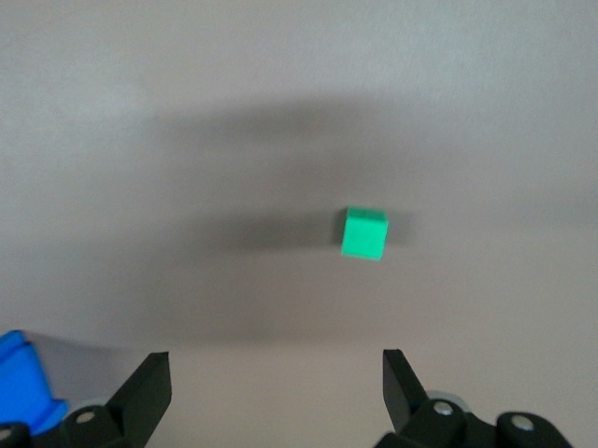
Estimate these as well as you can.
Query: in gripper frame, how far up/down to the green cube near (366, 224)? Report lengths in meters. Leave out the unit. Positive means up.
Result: 0.041
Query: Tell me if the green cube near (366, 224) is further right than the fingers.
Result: Yes
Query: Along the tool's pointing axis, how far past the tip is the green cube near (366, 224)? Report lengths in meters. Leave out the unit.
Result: 0.169
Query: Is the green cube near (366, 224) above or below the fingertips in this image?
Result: Above
